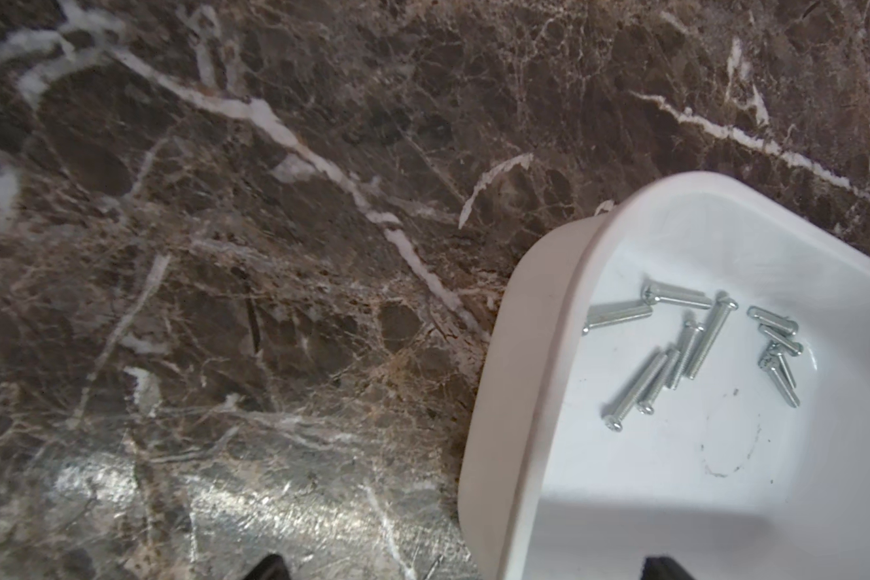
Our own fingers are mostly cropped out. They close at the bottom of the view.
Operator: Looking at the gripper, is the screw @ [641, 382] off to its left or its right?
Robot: right
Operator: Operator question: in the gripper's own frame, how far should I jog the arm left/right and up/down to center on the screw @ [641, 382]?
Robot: 0.082 m right and 0.027 m down
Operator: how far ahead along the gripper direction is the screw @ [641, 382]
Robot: 0.114 m
